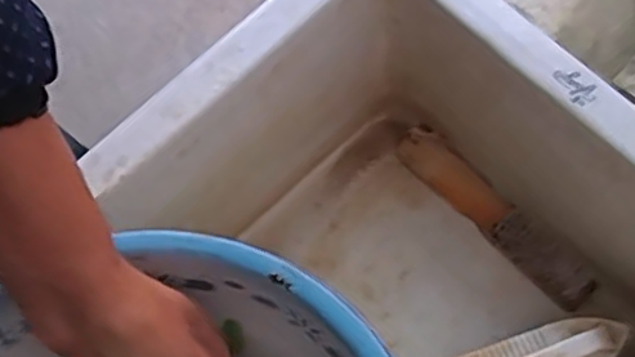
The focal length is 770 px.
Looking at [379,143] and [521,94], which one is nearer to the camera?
[521,94]

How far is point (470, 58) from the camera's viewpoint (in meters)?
0.554

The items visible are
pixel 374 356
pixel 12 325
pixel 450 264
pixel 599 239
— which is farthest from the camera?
pixel 450 264

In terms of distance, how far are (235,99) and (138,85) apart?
0.911m

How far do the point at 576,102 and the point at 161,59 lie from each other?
102.5 centimetres

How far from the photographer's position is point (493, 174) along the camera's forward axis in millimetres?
660

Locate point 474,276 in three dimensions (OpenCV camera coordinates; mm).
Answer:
(137, 85, 648)

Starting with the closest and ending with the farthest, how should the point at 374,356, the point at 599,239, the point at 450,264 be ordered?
the point at 374,356, the point at 599,239, the point at 450,264

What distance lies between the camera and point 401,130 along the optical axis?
71.8cm

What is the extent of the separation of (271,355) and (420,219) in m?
0.208

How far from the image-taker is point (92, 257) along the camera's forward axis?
1.384 ft

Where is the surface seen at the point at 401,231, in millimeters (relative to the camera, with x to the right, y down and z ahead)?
(76, 47, 674)

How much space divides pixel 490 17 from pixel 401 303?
9.99 inches

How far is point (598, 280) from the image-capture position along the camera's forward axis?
62.5cm

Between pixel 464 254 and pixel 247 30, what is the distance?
27.0 cm

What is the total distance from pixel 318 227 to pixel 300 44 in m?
0.184

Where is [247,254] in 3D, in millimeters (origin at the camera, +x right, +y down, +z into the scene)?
(-42, 47, 475)

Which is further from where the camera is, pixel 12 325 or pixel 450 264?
pixel 450 264

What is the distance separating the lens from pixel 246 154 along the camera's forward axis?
0.614 meters

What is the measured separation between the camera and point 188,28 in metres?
1.420

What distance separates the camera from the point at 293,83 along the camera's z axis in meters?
0.583

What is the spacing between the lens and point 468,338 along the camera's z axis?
62.4 cm
